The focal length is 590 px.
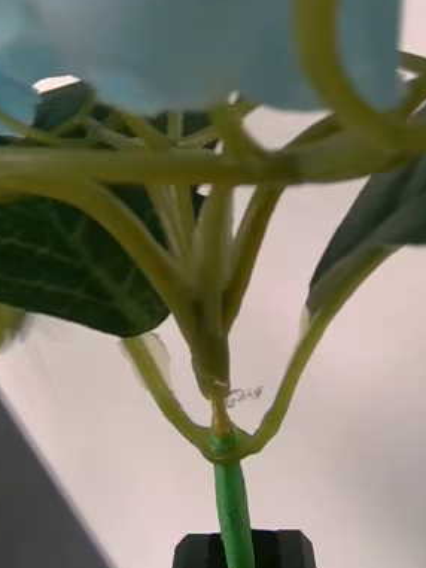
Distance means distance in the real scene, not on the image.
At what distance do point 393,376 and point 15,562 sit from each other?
90.34 inches

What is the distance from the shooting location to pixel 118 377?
1.427 ft

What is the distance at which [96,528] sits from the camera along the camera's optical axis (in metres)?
0.461

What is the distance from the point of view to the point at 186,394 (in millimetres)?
383

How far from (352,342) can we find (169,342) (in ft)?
0.467

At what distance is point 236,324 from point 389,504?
12.8 centimetres

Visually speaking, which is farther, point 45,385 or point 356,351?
point 45,385

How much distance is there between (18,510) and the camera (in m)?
2.173

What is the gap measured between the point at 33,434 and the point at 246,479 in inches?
10.23

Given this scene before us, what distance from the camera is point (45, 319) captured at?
51.3cm

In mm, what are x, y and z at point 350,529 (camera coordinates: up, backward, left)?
(-123, -295, -69)

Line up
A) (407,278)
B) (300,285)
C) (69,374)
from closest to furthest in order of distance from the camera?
1. (407,278)
2. (300,285)
3. (69,374)

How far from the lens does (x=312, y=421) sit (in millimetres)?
310

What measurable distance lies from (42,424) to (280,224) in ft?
1.020

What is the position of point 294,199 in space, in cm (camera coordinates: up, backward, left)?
(4.6, -31.7, -4.4)

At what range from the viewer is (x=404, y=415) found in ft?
0.895

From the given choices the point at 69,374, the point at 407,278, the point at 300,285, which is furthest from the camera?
the point at 69,374

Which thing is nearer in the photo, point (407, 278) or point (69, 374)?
point (407, 278)

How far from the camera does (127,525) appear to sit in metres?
0.430

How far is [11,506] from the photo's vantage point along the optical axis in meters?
2.210

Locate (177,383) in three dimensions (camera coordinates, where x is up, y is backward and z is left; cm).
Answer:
(-6.5, -38.9, 2.3)

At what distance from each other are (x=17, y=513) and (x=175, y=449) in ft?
6.729
